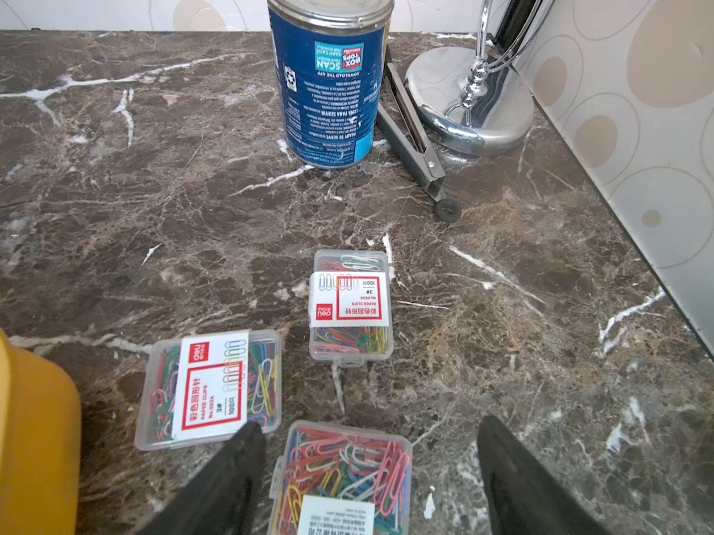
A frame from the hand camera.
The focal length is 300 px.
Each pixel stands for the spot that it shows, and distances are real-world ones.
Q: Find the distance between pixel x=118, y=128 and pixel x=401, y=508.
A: About 34.2 centimetres.
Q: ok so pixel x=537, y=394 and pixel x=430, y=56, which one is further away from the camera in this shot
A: Pixel x=430, y=56.
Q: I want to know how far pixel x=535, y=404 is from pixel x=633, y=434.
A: About 7.0 centimetres.
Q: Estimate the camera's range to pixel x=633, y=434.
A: About 19.6 centimetres.
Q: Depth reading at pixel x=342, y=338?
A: About 18.5 centimetres.
